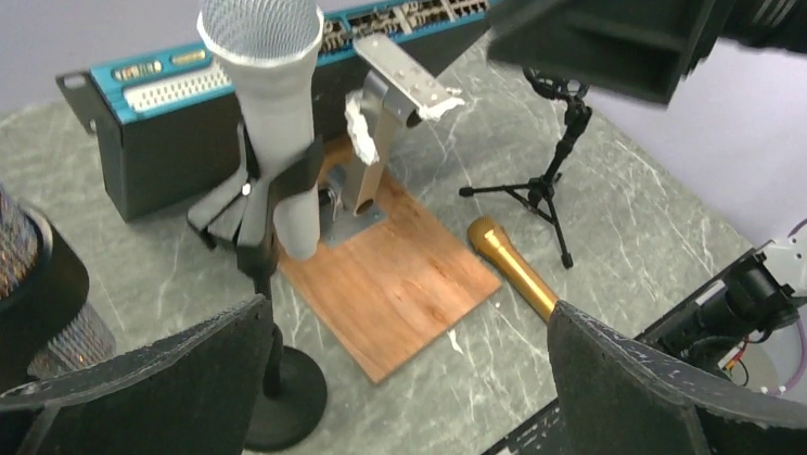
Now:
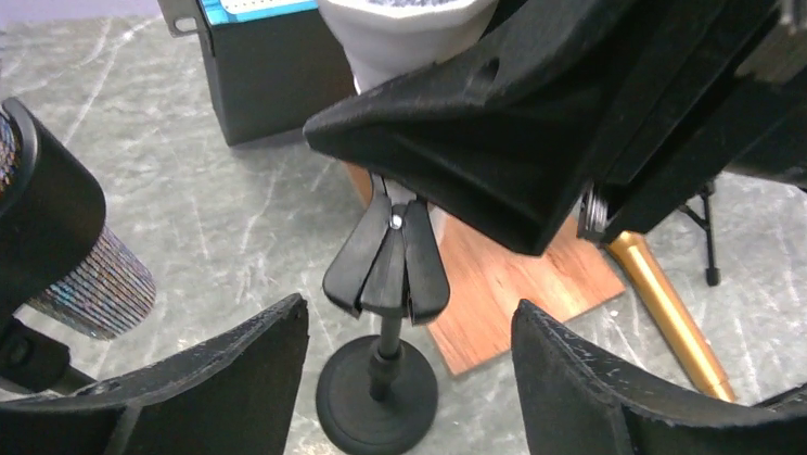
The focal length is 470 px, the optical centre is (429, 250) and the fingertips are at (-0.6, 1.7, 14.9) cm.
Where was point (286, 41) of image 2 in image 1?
[185, 127]
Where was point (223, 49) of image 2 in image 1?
[131, 141]
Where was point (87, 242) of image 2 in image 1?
[77, 305]
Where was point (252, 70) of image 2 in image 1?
[153, 153]
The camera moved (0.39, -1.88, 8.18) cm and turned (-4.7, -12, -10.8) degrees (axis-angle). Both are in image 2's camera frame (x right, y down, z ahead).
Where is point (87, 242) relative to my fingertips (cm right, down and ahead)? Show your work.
Match in image 1: (77, 305)
Lens distortion: small
With the camera's turn undone = (77, 305) rotated by (4.7, 12, 10.8) degrees = (211, 212)
Disparity in x = 211 - 87 = 124 px
Pixels from centre = 211 - 429 = -218 px
Depth = (focal length · move right - pixels from centre · move ahead) / disparity = (470 · 0.39 - (-218) · 8.18) / 124 = (183.3 - (-1783.24)) / 124 = 1966.54 / 124 = 15.9 cm
Right of the camera ≈ -11.8 cm
Down from the camera ≈ -0.3 cm
From the fingertips = (right, down, depth) - fingertips = (-11.8, -0.3, 15.9) - (-0.6, 1.7, 14.9) = (-11.2, -2.0, 1.0) cm
Between the fingers? no
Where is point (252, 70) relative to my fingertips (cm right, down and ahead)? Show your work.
Match in image 1: (153, 153)
Lens distortion: small
With the camera's turn undone = (153, 153) rotated by (4.7, 12, 10.8) degrees = (291, 84)
Disparity in x = 291 - 252 = 39 px
Pixels from centre = 291 - 429 = -138 px
Depth = (focal length · move right - pixels from centre · move ahead) / disparity = (470 · 0.39 - (-138) · 8.18) / 39 = (183.3 - (-1128.84)) / 39 = 1312.14 / 39 = 33.6 cm
Right of the camera ≈ -12.8 cm
Down from the camera ≈ -13.0 cm
From the fingertips = (right, down, depth) - fingertips = (-12.8, -13.0, 33.6) - (-0.6, 1.7, 14.9) = (-12.2, -14.7, 18.7) cm
Between the fingers? no
